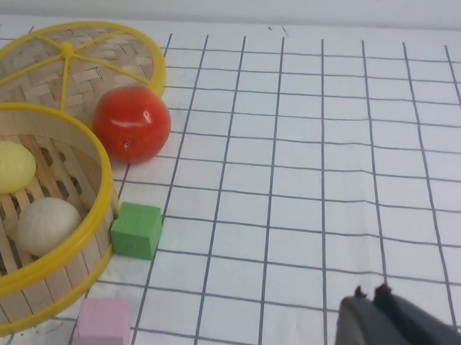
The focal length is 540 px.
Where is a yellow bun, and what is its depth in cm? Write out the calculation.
Pixel: (4, 165)
Endpoints: (3, 141), (3, 193)
Apparent size = 193 - 141 = 52 px
Real size: about 4.8 cm
Distance from the camera = focal length * real size / apparent size = 540 * 4.8 / 52 = 49.8 cm
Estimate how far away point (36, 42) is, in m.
0.674
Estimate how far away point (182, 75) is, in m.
0.655
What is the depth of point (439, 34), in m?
0.670
